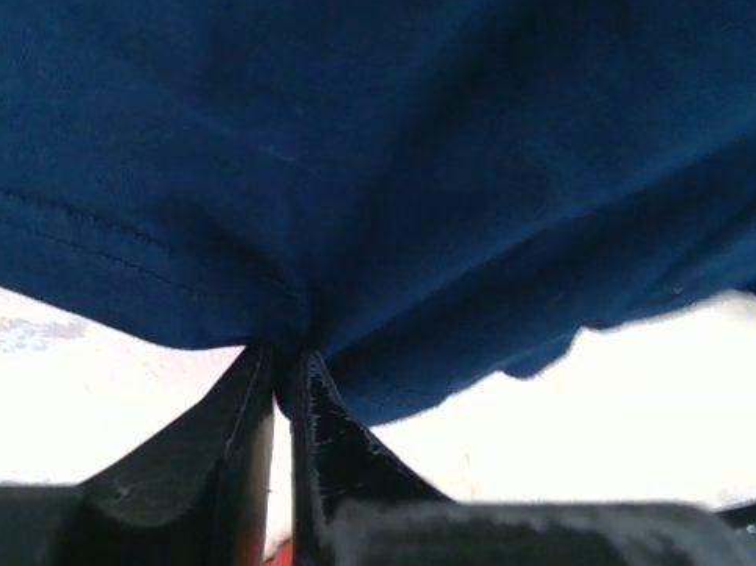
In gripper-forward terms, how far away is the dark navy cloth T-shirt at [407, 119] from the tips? about 19 millimeters
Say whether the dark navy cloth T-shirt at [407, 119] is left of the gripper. no
